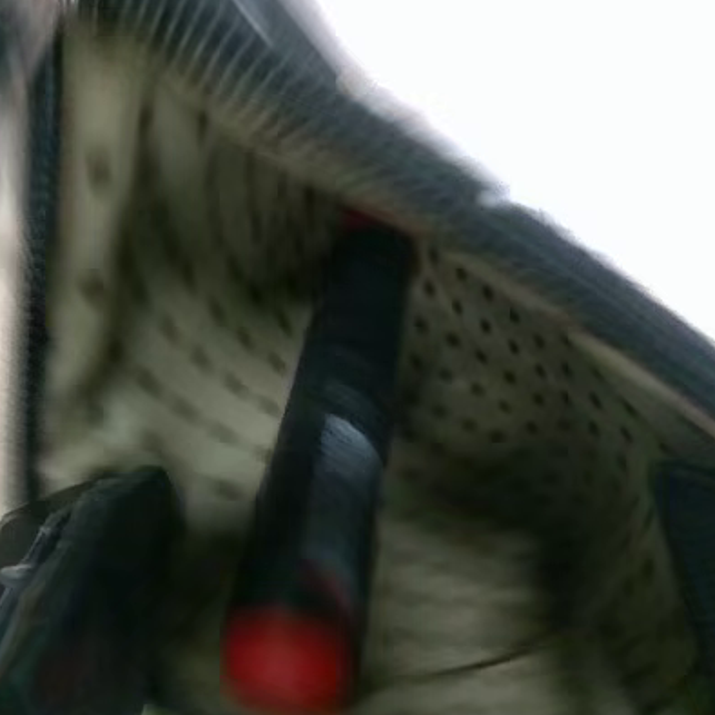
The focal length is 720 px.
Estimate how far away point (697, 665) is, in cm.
8.4
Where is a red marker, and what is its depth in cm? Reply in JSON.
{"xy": [320, 505], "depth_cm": 9.1}
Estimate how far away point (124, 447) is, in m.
0.100
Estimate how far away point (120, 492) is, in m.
0.084
